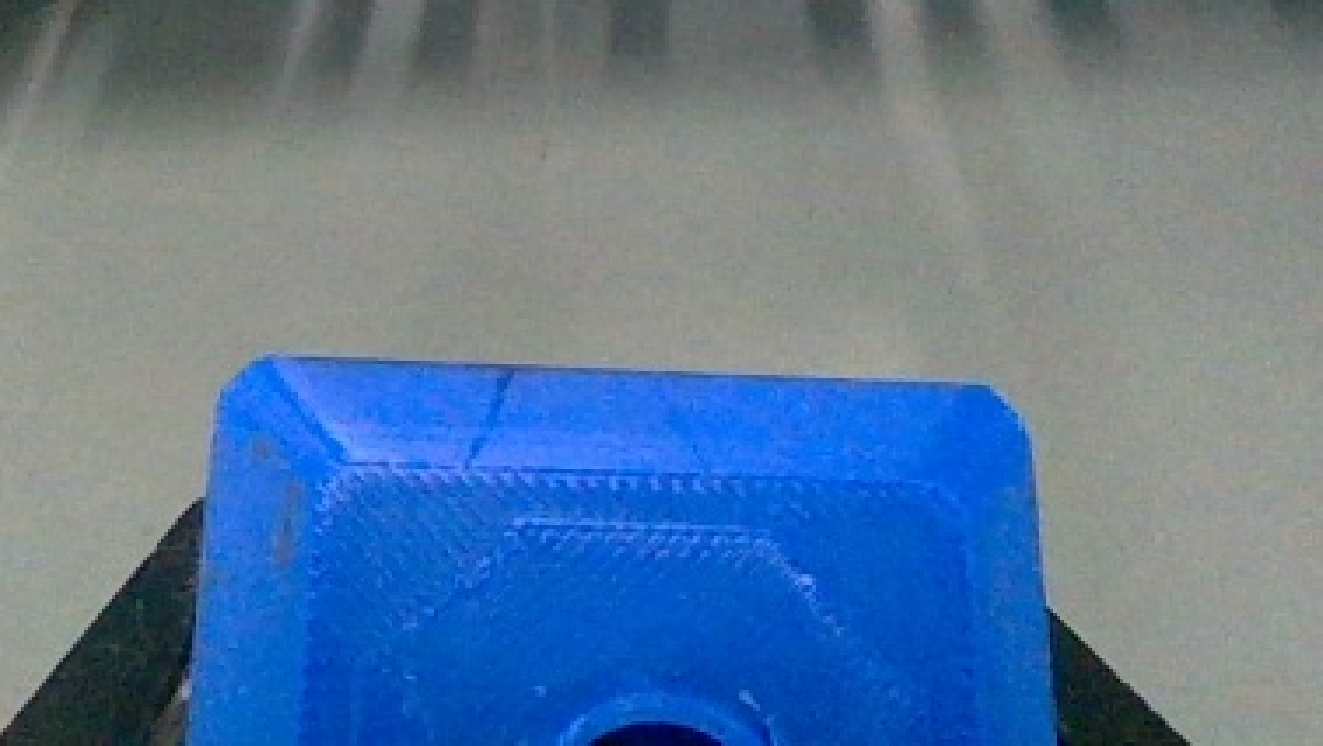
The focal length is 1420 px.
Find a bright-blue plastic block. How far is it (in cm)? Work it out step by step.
Position in the image: (617, 688)
Opposite edges: (194, 682), (1048, 682)
Apparent size = 1048 - 194 = 854 px
True size ≈ 4.1 cm
Depth = focal length · true size / apparent size = 1420 · 4.1 / 854 = 6.8 cm
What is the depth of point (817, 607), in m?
0.067
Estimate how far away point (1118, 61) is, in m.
1.092
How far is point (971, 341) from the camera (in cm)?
88.2
